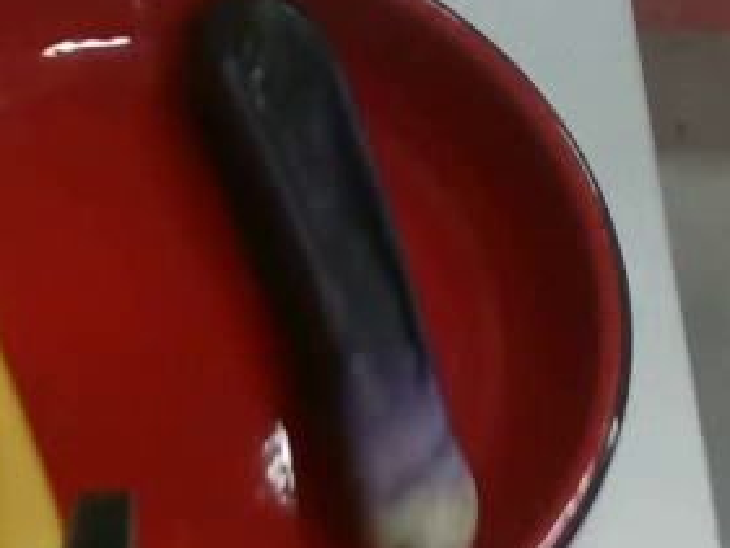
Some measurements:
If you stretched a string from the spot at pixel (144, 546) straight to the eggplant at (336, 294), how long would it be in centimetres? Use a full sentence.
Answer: The estimated distance from the eggplant at (336, 294) to the spot at pixel (144, 546) is 8.3 cm.
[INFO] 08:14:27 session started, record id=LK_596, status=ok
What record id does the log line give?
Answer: The record id is LK_596.
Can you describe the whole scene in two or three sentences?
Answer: A long, dark purple eggplant with a paler end lies in a shiny red dish with a dark rim. The dish sits on a white surface, and part of something yellow shows at the left edge. The picture is a little blurry.
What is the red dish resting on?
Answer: The red dish is resting on a white surface.
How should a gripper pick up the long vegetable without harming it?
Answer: It should close gently across the narrow width near the middle, using light force so the skin isn't bruised.
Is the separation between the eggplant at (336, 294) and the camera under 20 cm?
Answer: nope
